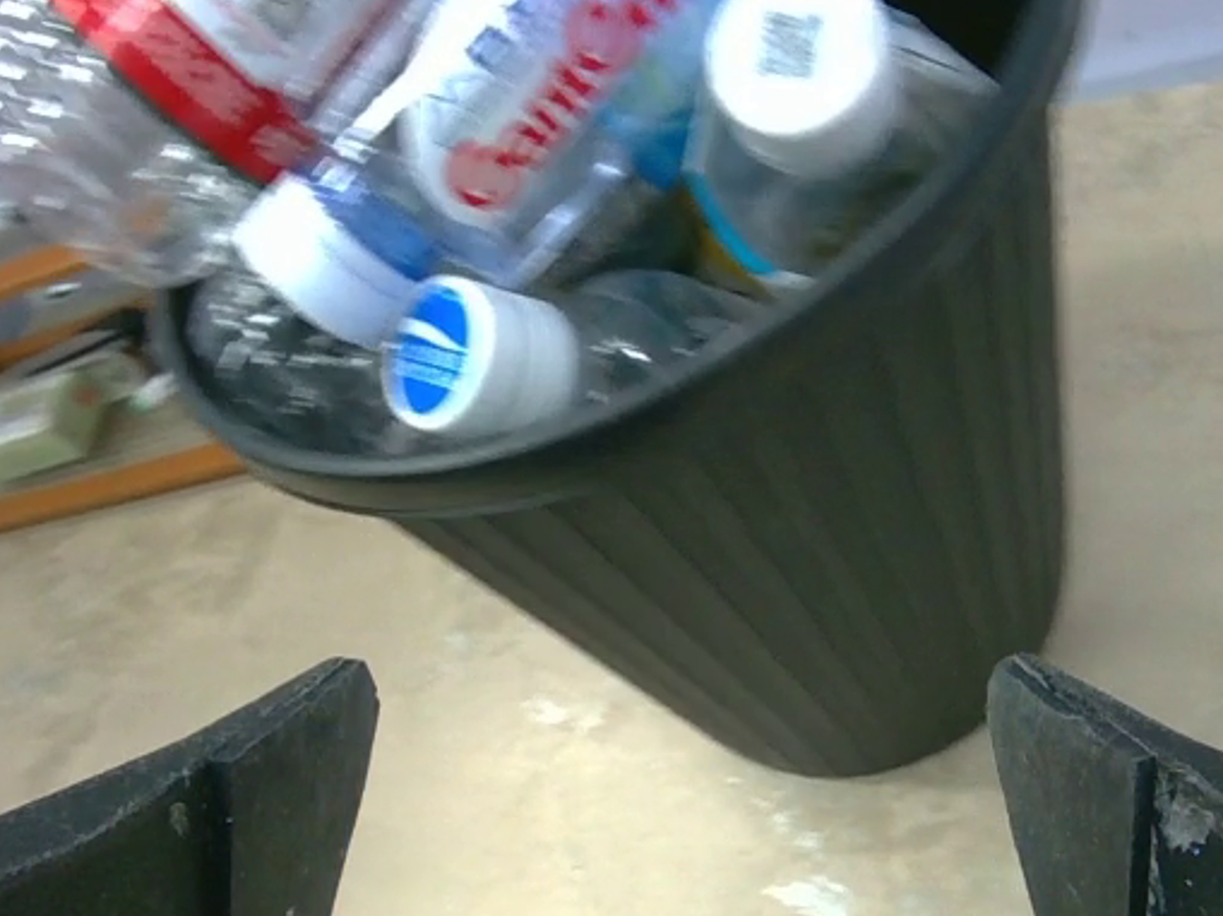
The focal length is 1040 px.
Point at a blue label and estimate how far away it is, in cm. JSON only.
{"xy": [433, 335], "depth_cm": 19.3}
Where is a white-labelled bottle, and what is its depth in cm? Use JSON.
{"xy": [844, 99], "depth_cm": 16.7}
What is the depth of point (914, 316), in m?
0.199
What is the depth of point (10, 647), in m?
0.673
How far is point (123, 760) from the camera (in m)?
0.582
